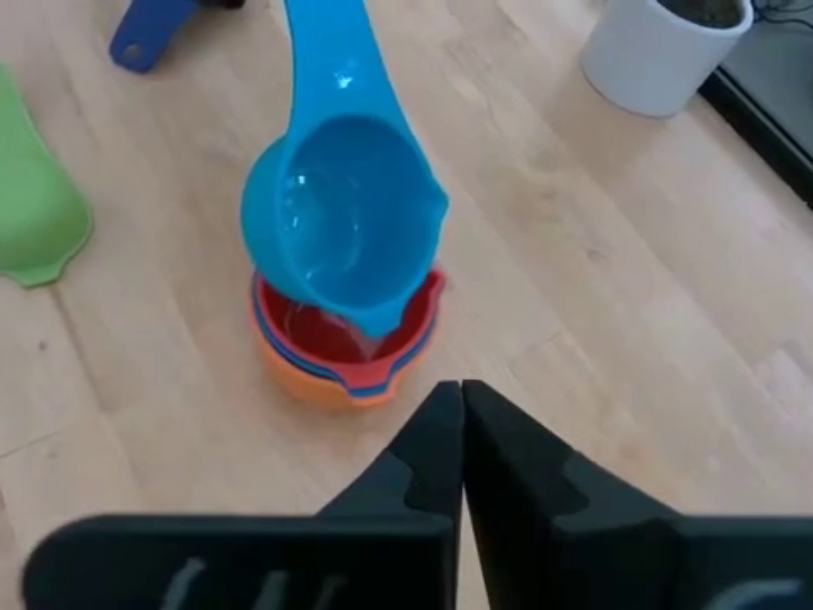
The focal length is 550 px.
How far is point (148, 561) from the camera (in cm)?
3.6
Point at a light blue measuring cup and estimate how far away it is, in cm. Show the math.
Position in the image: (342, 212)
Opposite edges: (270, 147), (437, 184)
Size in the image = √((437 - 270)² + (184 - 147)²) = 171 px
Actual size ≈ 6.4 cm
Distance = focal length · actual size / size in the image = 550 · 6.4 / 171 = 20.6 cm
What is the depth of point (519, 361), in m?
0.301
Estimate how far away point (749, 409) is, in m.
0.320
